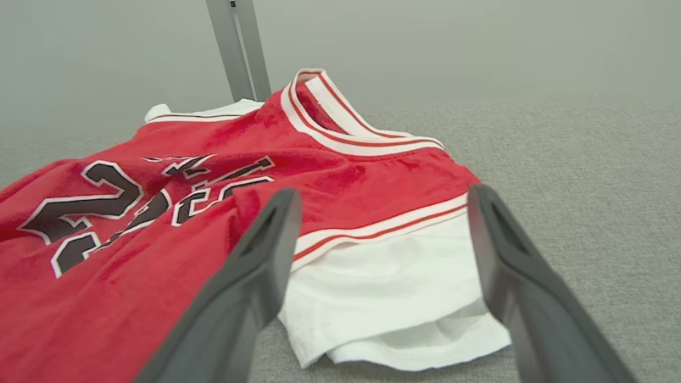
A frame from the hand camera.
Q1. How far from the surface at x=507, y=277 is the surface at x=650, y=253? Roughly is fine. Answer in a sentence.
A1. The Euclidean distance from the surface at x=650, y=253 to the surface at x=507, y=277 measures 22 cm.

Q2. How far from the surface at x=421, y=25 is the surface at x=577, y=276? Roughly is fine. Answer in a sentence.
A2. The Euclidean distance from the surface at x=577, y=276 to the surface at x=421, y=25 measures 59 cm.

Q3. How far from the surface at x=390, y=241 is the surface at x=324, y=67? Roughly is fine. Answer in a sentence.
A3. The Euclidean distance from the surface at x=324, y=67 to the surface at x=390, y=241 measures 58 cm.

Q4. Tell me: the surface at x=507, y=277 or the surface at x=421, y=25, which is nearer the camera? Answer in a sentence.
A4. Weighing the surface at x=507, y=277 against the surface at x=421, y=25 for camera distance, the nearer is the surface at x=507, y=277.

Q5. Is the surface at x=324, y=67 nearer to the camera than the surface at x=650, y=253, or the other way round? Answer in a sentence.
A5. In the depth comparison of the surface at x=650, y=253 and the surface at x=324, y=67, the closer one is the surface at x=650, y=253.

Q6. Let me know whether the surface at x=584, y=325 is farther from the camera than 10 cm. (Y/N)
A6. N

